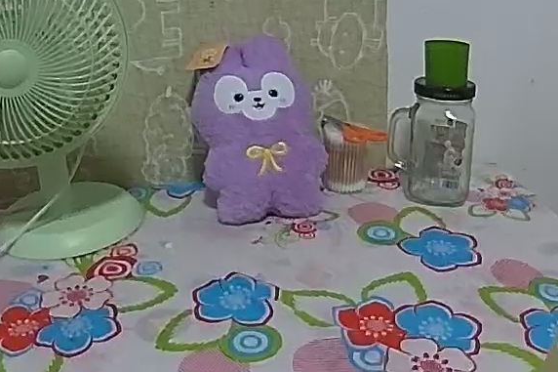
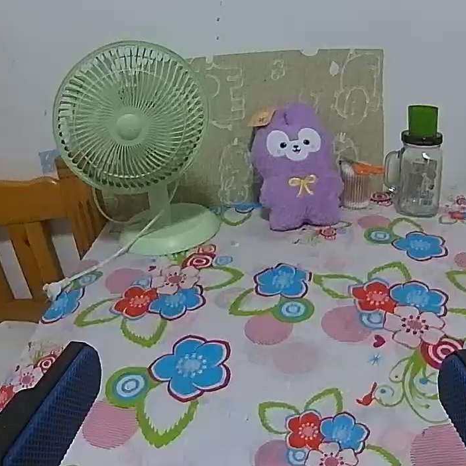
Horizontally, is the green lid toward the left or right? right
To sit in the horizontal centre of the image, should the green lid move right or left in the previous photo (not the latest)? left
